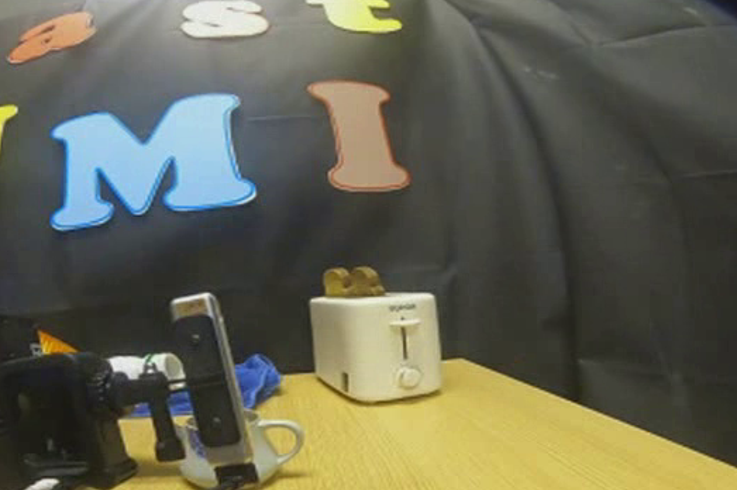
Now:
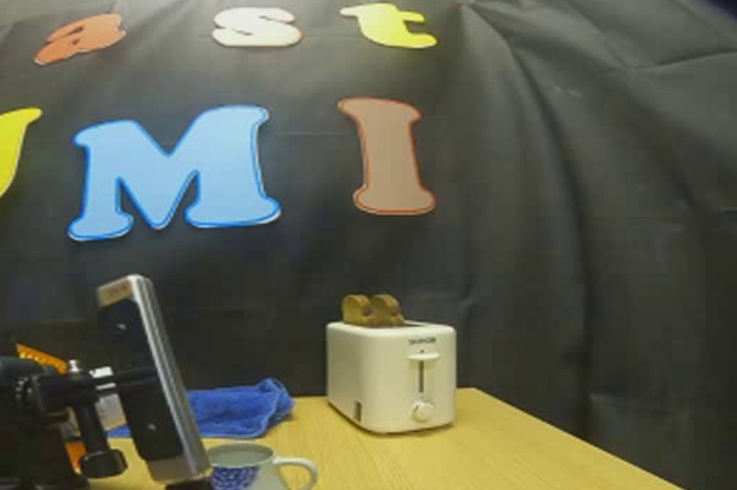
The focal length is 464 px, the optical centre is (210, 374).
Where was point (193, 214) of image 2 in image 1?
[172, 199]
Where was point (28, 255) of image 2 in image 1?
[13, 246]
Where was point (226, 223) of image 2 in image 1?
[204, 206]
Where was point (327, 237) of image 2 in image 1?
[305, 215]
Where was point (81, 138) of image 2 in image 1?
[58, 132]
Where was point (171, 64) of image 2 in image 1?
[142, 57]
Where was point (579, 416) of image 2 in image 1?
[570, 380]
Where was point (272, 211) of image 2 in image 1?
[249, 193]
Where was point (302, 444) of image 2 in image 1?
[291, 415]
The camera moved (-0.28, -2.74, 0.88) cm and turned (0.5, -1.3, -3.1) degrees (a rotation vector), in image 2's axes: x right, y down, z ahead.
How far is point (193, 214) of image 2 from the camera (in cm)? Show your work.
Same point in image 1: (172, 199)
Lens distortion: too large to triangulate
Depth by eye ≈ 69.9 cm
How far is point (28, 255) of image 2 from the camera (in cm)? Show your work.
Same point in image 1: (13, 246)
Lens distortion: too large to triangulate
Depth by eye ≈ 74.8 cm
